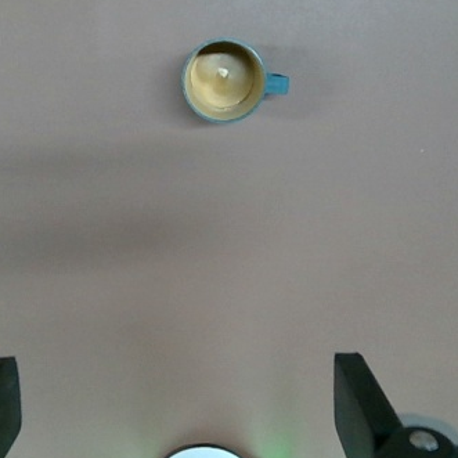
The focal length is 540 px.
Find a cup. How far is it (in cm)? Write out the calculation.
Pixel: (226, 78)
Opposite edges: (209, 41), (250, 112)
Size in pixels = sqrt((250 - 209)**2 + (112 - 41)**2) = 82 px
Actual size ~ 9.2 cm
Depth = focal length * actual size / size in pixels = 540 * 9.2 / 82 = 60.6 cm
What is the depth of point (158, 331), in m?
0.676
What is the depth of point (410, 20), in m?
0.587
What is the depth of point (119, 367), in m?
0.689
